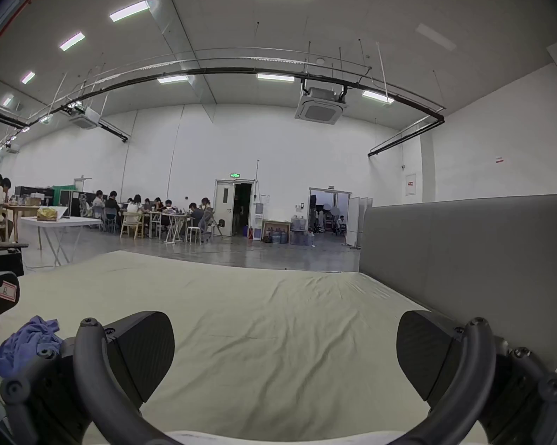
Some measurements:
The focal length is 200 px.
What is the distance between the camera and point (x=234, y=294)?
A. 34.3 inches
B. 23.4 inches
A.

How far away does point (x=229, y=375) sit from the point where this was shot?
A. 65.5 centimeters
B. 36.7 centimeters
B.

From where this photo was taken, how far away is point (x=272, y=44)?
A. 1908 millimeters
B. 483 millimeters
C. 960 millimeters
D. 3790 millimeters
D.

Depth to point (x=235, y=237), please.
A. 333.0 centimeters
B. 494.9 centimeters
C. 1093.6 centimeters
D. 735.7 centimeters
D.

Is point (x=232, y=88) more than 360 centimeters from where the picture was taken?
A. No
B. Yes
B.

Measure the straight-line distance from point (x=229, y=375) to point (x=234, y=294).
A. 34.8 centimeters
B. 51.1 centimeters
B.

